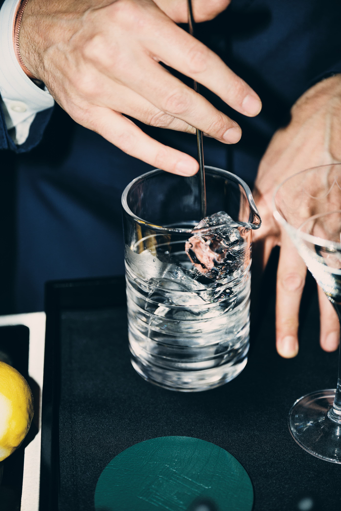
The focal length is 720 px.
The real width of the ice cube near (216, 247) is roughly 46 mm.
